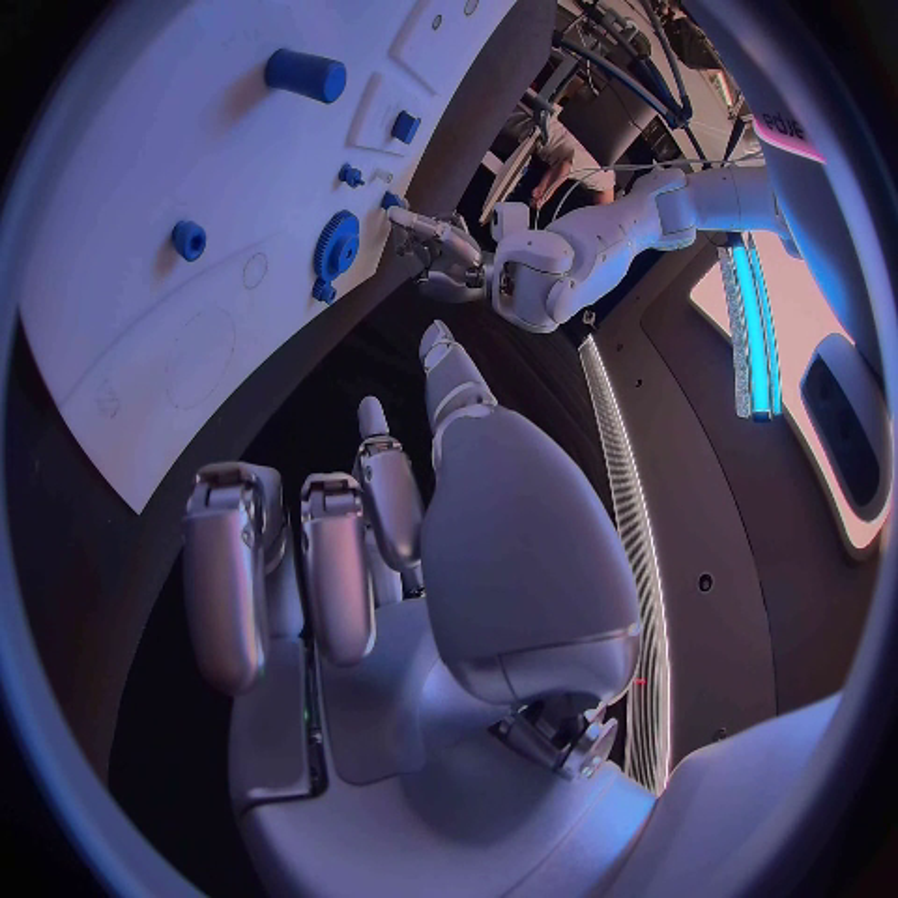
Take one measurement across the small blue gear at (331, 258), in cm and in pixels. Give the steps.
Real span: about 7.6 cm
Edge pixels: (313, 294), (353, 216)
Apparent span = sqrt((353 - 313)^2 + (294 - 216)^2) = 88 px
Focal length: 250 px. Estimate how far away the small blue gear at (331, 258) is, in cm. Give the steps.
Depth = focal length * real span / apparent span = 250 * 7.6 / 88 = 21.6 cm
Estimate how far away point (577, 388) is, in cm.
195.2
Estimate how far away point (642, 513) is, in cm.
130.8
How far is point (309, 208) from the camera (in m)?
0.148
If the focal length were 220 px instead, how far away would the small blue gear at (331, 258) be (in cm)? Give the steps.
Depth = focal length * real span / apparent span = 220 * 7.6 / 88 = 19.0 cm
